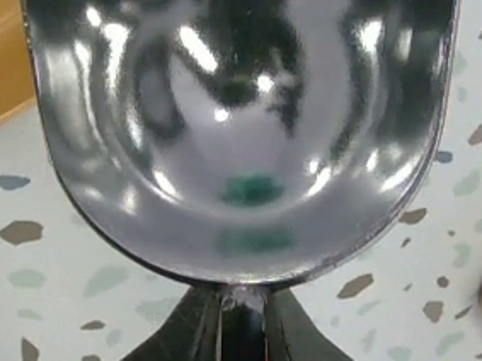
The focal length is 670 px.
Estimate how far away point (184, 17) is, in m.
0.103
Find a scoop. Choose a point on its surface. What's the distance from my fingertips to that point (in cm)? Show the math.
Where the fingertips would meet: pixel (242, 285), depth ≈ 14.9 cm
Scoop: pixel (241, 28), depth ≈ 10.3 cm
Ahead = object depth − fingertip depth = 10.3 − 14.9 = -4.6 cm
Right of the fingertips ≈ 0.0 cm
Down from the fingertips ≈ -4.5 cm
Distance = √(ahead² + right² + down²) = √((-4.6)² + 0.0² + (-4.5)²) = 6.4 cm
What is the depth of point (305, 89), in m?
0.106
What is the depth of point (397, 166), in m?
0.108
